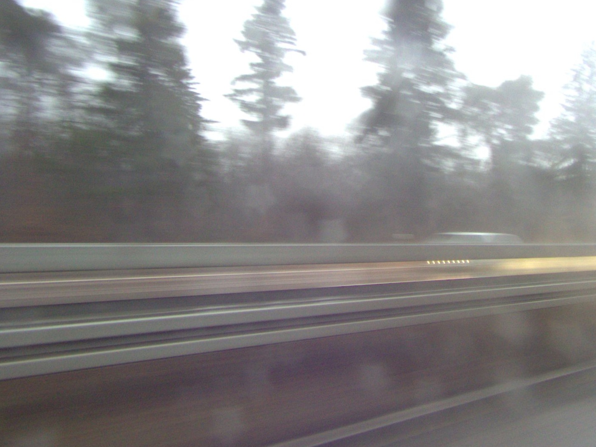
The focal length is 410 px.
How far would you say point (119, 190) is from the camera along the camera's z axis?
2564cm

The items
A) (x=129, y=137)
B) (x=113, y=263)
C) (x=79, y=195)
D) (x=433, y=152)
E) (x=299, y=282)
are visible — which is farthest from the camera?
(x=433, y=152)

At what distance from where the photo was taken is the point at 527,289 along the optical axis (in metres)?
5.17

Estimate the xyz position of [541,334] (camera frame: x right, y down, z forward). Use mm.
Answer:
(2739, 1198, 4491)

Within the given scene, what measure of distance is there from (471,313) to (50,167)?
24862mm

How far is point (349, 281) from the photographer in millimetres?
4904

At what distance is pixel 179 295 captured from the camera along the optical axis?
3.50m

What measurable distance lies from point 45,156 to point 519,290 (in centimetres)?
2446

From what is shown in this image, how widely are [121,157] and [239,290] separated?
2451 cm

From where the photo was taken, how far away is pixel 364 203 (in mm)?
36686

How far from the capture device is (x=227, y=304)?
3863 mm

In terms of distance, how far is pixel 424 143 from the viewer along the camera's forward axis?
36086mm

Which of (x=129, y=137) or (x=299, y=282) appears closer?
(x=299, y=282)

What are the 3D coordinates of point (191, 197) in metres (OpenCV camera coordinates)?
(-7.00, -1.66, 27.93)

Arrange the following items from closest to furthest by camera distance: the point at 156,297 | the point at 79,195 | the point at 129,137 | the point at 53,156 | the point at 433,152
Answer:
1. the point at 156,297
2. the point at 53,156
3. the point at 79,195
4. the point at 129,137
5. the point at 433,152

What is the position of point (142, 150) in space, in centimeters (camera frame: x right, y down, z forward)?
(-926, -419, 2545)

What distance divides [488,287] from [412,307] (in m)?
1.30

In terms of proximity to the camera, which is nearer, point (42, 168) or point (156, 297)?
point (156, 297)

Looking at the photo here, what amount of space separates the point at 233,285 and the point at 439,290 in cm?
232

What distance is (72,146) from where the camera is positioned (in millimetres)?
23691

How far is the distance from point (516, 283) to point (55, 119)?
25531 millimetres

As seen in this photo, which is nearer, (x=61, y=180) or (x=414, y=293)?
(x=414, y=293)

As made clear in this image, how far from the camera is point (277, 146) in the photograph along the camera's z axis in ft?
97.8
